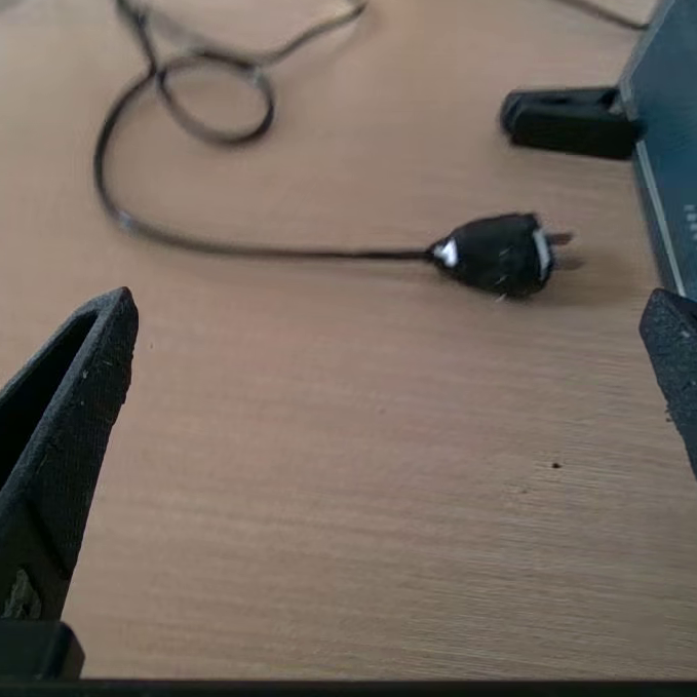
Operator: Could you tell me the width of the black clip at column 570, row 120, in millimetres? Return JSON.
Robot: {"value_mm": 30}
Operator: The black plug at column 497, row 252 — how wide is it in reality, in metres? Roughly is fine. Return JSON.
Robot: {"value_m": 0.04}
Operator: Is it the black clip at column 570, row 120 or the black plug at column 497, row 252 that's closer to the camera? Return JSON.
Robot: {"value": "black plug"}
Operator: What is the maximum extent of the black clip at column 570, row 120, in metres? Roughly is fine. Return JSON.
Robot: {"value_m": 0.07}
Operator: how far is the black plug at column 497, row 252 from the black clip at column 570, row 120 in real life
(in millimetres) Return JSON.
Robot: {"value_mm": 105}
